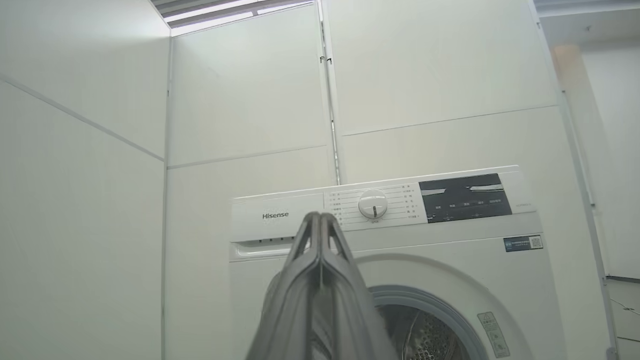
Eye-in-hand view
**Not the pixel distance, the real one: how far is point [468, 342] from point [243, 314] in inches? Number only.**
14.2

**Not the pixel distance, the real one: how far is point [515, 178] from point [509, 252] in inches? Number only.**
4.6

**Not the pixel distance, the real one: how far is point [480, 336] from point [244, 321] in inches? Number only.**
14.9

**What's the distance to point [468, 342] from the camera position in inches? Number only.**
16.1

**Point [515, 178] is how far from the camera in inches? Number only.**
16.5

**How far away does point [501, 291] sit from the point where this was shot in inches? Number only.**
16.0

**Is the camera more than 40 in away from point [509, 252]? True or false?**
False

